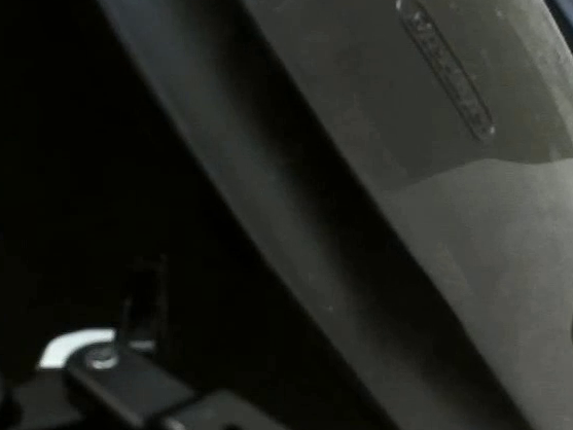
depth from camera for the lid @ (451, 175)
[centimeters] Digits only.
17.6
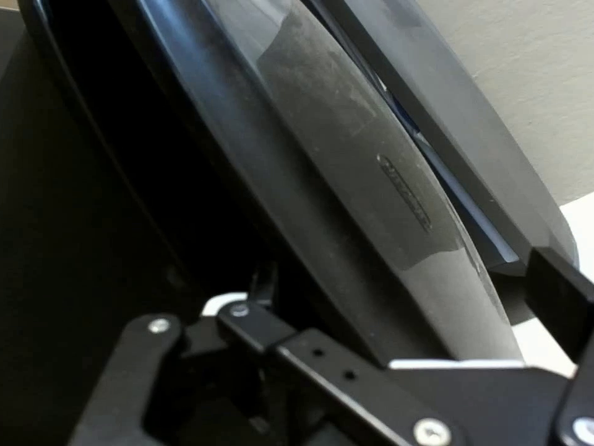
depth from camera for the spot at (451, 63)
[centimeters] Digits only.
56.5
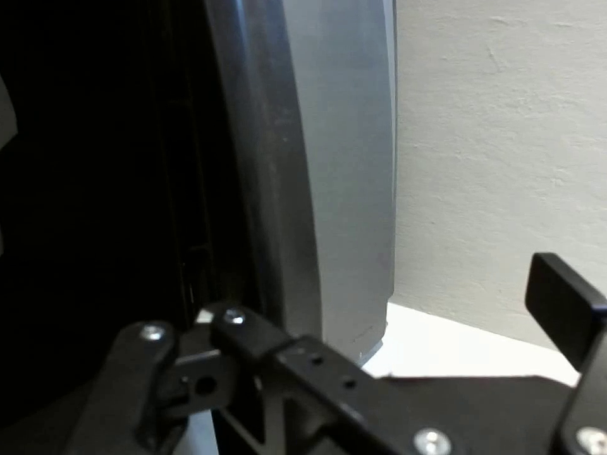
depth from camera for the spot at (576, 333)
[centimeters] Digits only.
13.0
